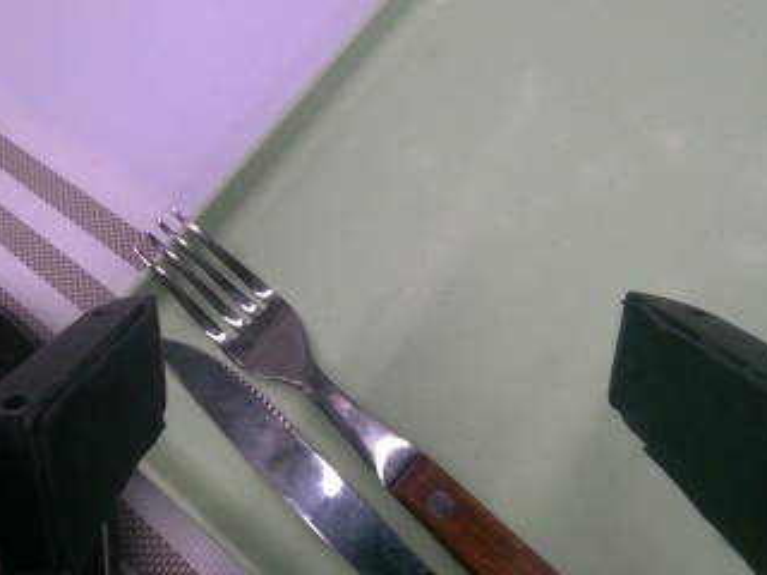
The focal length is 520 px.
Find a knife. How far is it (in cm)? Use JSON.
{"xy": [298, 473], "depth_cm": 14.2}
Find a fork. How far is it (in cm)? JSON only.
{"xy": [255, 329], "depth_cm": 16.0}
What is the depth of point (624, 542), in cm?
12.6
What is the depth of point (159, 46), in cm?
22.0
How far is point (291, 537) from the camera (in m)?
0.14
